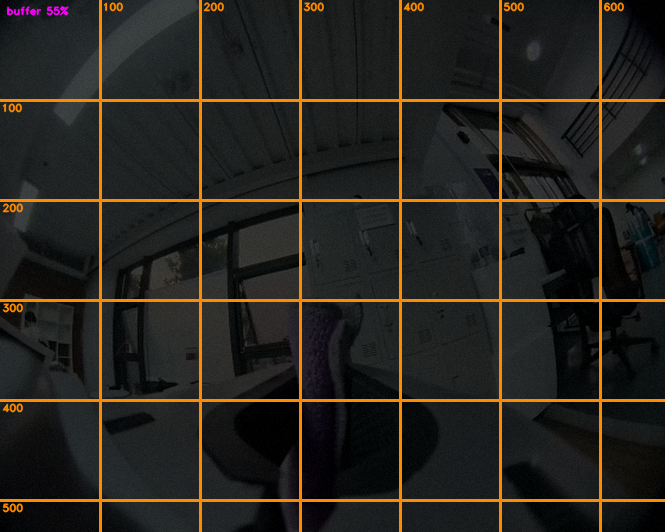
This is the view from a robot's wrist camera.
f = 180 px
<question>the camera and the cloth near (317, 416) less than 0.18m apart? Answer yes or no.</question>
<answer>yes</answer>
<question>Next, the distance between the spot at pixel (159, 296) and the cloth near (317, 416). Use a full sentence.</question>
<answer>The real-world distance between the spot at pixel (159, 296) and the cloth near (317, 416) is approximately 3.00m.</answer>
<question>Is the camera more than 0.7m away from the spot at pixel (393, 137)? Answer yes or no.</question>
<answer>yes</answer>
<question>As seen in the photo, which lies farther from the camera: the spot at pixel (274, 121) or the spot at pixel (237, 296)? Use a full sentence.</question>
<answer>Comparing the spot at pixel (237, 296) and the spot at pixel (274, 121), the more distant object is the spot at pixel (237, 296).</answer>
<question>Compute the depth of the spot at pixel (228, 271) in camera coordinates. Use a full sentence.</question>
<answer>The camera is separated from the spot at pixel (228, 271) by 1.74m.</answer>
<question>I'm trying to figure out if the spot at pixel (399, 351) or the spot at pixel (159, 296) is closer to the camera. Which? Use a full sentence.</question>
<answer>Out of the spot at pixel (399, 351) and the spot at pixel (159, 296), closest to the camera is the spot at pixel (399, 351).</answer>
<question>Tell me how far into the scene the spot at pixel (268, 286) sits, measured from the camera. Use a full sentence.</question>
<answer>The depth of the spot at pixel (268, 286) is 1.81m.</answer>
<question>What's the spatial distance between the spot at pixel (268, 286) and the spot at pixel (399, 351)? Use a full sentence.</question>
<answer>The real-world distance between the spot at pixel (268, 286) and the spot at pixel (399, 351) is approximately 1.44m.</answer>
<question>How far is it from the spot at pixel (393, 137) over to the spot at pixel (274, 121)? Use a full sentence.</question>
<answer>The direct distance between the spot at pixel (393, 137) and the spot at pixel (274, 121) works out to 1.25m.</answer>
